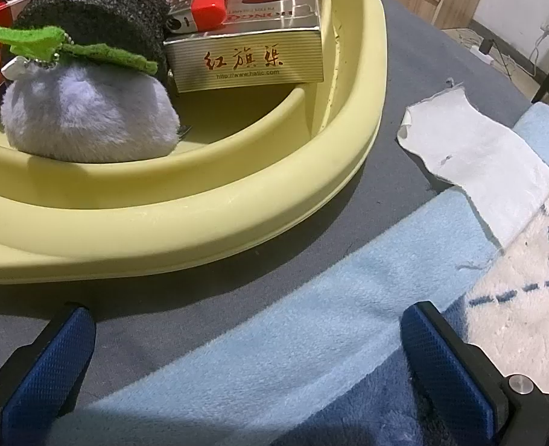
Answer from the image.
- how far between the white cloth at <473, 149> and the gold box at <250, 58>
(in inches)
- about 4.7 inches
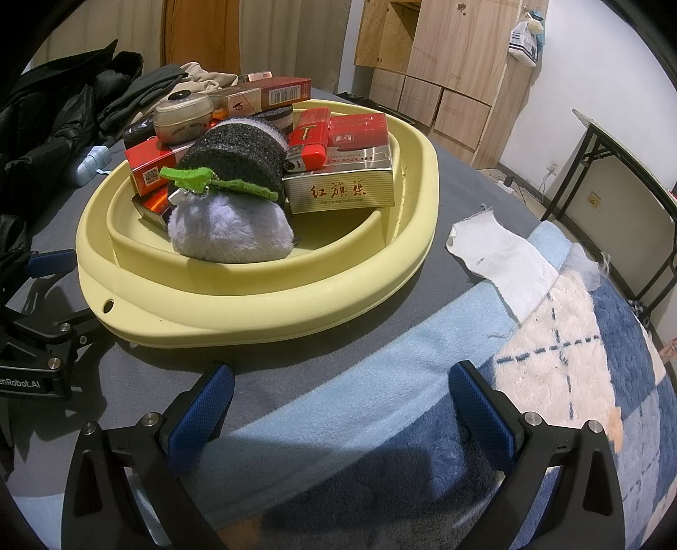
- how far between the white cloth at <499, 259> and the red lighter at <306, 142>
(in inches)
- about 5.9 inches
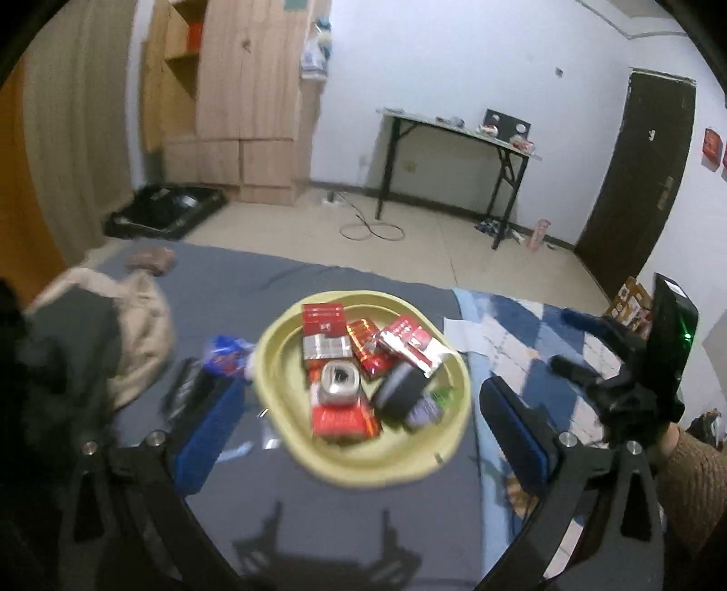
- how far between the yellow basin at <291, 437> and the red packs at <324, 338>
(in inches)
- about 5.2 inches
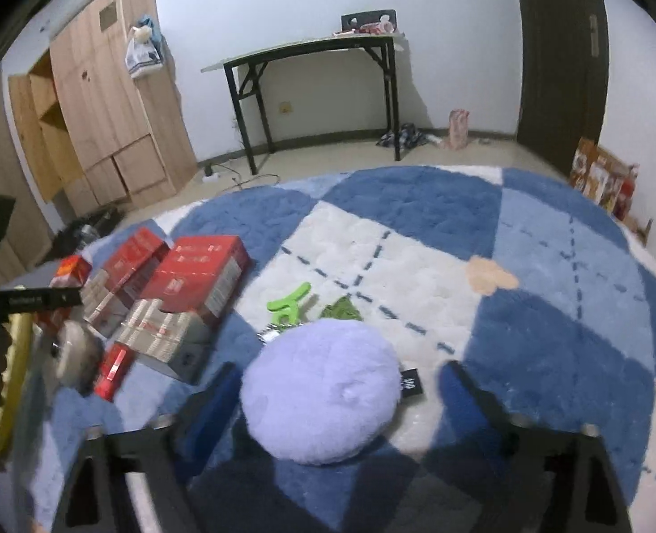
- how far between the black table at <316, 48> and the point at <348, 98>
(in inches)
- about 25.2 inches
